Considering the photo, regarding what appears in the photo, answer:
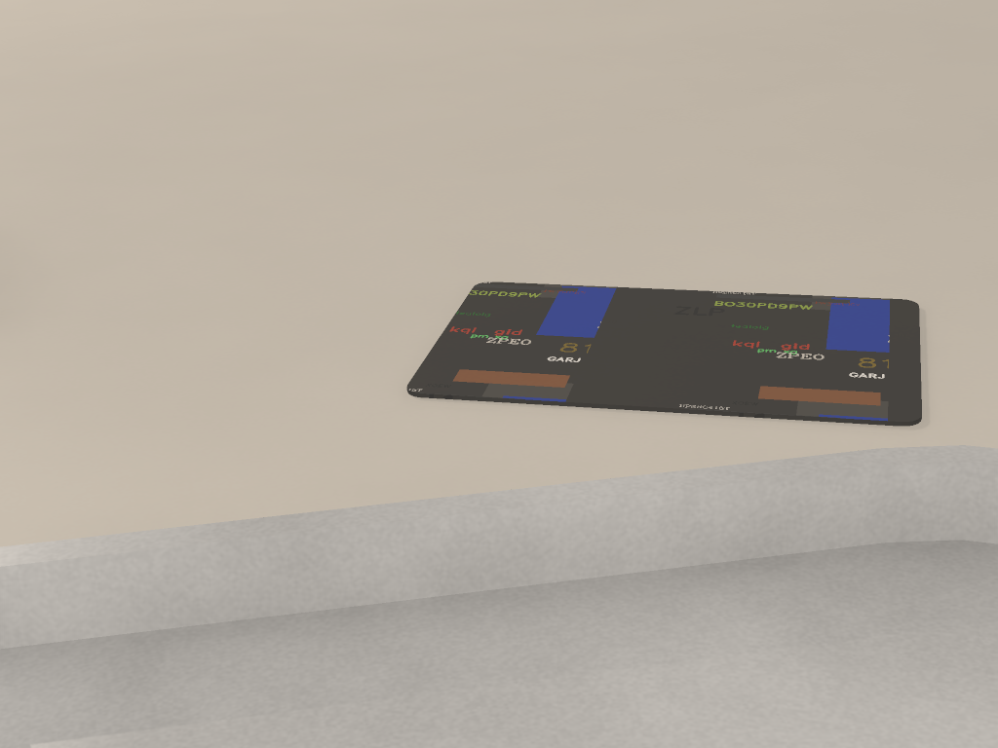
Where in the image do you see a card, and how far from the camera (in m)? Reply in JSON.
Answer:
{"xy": [681, 353], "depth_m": 0.282}

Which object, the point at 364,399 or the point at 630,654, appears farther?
the point at 364,399

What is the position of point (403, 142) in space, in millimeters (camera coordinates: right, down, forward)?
(-25, -61, 419)

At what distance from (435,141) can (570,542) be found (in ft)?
0.751

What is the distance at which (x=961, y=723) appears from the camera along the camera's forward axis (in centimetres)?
17.8

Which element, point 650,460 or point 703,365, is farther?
point 703,365

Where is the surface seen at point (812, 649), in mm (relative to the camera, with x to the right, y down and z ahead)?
(38, 33, 192)

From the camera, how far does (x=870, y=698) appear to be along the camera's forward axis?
0.599 ft

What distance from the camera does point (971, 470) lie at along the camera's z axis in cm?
21.0

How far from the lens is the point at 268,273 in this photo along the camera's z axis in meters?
0.331

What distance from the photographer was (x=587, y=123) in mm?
429

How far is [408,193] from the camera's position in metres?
0.378

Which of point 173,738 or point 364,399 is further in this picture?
point 364,399

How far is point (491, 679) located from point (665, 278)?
0.476 feet

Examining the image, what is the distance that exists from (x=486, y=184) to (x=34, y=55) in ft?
0.752

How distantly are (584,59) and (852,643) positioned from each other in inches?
13.09

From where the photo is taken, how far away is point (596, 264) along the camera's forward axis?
12.90 inches

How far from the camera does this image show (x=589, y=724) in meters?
0.180
